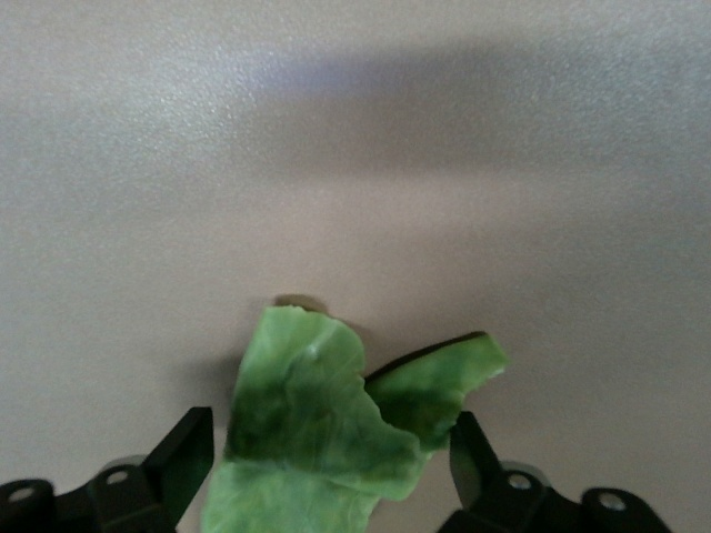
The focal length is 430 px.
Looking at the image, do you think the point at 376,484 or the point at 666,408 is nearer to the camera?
the point at 376,484

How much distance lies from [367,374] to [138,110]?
4.11 inches

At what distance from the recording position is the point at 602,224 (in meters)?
0.125

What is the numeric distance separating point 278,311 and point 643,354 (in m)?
0.119

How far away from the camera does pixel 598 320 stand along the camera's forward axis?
0.447 feet

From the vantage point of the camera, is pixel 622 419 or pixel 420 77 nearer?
pixel 420 77

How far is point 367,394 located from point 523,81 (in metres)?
0.097

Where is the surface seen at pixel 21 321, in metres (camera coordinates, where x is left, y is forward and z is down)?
(0.112, 0.141, 0.017)

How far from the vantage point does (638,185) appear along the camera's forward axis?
12.1 centimetres

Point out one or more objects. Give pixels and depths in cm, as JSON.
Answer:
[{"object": "lettuce", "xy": [316, 411], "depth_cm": 12.7}]

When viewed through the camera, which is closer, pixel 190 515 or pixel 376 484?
pixel 376 484

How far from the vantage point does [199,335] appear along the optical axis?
0.141 m

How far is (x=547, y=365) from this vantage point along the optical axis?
0.142m

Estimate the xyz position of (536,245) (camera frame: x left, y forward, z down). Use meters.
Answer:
(-0.053, 0.128, -0.008)

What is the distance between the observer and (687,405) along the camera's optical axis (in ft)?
0.481

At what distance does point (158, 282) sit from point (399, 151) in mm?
84

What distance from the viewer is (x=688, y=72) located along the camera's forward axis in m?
0.111

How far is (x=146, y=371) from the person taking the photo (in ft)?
0.481
